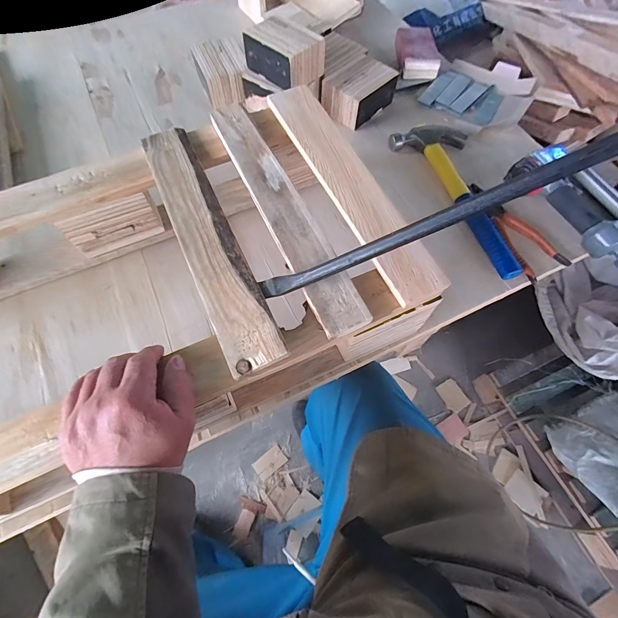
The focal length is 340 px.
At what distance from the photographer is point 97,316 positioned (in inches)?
19.76

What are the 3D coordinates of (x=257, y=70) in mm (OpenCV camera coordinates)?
(-96, -446, 647)

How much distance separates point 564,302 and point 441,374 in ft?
1.327

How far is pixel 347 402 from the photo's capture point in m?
0.558

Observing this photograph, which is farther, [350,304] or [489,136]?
[489,136]

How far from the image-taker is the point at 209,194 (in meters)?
0.419

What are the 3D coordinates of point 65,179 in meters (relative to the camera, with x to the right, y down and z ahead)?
(-0.320, -0.170, 0.450)

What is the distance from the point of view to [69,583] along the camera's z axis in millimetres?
243

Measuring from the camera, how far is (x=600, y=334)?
2.822 ft

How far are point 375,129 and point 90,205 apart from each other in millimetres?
523

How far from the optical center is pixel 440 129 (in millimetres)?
645

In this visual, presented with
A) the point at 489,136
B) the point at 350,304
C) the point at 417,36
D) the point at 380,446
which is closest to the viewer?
the point at 350,304

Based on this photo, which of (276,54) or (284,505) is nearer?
(276,54)

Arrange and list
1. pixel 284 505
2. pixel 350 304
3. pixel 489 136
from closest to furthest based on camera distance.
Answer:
pixel 350 304 → pixel 489 136 → pixel 284 505

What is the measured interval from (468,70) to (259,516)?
1.198 meters

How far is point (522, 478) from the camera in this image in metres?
0.972

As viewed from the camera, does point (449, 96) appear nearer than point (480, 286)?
No

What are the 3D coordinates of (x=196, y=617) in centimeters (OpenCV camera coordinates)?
(-9.3, 25.3, 27.9)

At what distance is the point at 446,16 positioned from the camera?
1180 millimetres

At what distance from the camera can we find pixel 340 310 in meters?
0.359

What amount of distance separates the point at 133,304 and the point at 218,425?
225 millimetres

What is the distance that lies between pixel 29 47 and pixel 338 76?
74.7cm

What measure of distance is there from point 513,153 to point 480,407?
2.467ft
